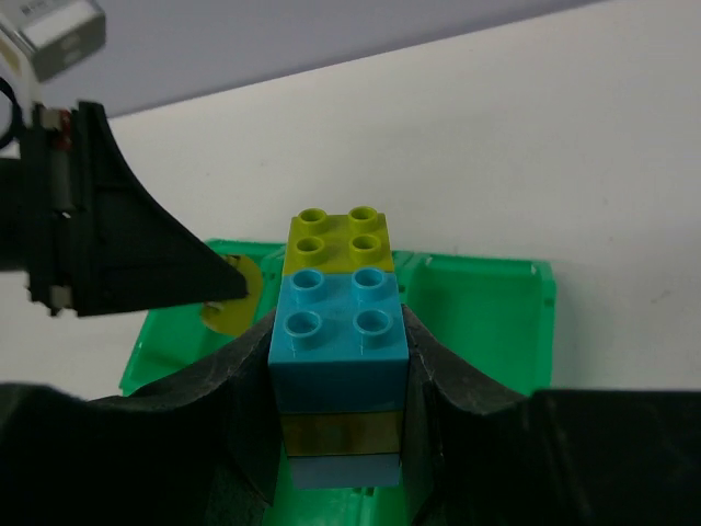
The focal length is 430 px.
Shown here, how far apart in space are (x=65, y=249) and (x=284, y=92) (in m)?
0.464

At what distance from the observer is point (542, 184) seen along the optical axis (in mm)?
438

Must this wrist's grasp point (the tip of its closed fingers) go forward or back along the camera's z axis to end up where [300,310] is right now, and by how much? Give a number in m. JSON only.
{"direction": "back", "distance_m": 0.046}

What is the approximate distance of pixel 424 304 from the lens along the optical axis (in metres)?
0.412

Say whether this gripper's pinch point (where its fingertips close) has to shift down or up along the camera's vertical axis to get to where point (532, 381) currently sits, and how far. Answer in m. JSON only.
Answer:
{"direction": "down", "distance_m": 0.068}

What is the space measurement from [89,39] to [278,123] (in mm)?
371

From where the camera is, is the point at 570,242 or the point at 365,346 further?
the point at 570,242

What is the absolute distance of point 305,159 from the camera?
0.538m

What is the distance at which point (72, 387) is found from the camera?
50.8 centimetres

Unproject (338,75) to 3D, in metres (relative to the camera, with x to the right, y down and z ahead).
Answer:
(-0.027, -0.252, 0.578)

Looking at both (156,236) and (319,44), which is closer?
(156,236)

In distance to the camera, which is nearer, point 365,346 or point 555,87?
point 365,346

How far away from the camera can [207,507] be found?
0.071 meters

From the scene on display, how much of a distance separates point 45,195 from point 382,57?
0.483 metres

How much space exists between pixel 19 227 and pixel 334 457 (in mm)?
172

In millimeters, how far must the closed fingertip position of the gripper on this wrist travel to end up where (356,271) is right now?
38

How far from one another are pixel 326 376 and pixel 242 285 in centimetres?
17.0

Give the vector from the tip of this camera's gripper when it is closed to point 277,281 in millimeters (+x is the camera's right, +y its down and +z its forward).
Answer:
(-68, -1, 240)

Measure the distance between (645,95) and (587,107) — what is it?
0.056 metres

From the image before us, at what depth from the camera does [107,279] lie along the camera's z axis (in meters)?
0.207

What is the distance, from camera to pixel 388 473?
120 mm

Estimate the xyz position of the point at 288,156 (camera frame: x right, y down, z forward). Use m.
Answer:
(-0.090, -0.134, 0.548)

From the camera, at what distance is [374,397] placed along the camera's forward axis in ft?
0.334

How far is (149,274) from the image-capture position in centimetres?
22.0

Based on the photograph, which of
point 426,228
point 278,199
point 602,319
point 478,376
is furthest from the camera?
point 278,199

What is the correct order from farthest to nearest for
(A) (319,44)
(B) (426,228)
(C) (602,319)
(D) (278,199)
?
(A) (319,44) > (D) (278,199) > (B) (426,228) > (C) (602,319)

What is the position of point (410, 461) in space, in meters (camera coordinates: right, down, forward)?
(0.012, 0.045, 0.096)
